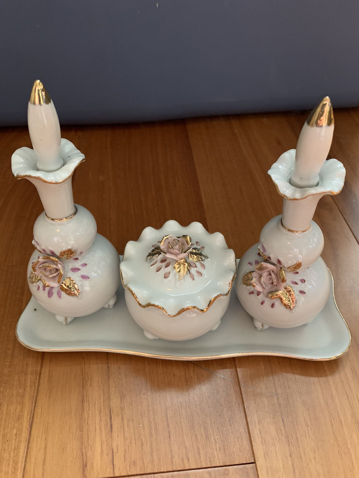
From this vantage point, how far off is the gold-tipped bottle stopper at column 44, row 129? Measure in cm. 42.1 centimeters
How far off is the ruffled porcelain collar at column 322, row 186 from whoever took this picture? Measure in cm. 42.6 centimeters
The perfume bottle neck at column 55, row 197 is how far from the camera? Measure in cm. 45.8 centimeters
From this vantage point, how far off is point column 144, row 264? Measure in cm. 48.4 centimeters
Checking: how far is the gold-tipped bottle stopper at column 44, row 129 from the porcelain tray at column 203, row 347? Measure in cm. 21.0 centimeters
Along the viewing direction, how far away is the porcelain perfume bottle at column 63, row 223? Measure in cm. 47.5 centimeters
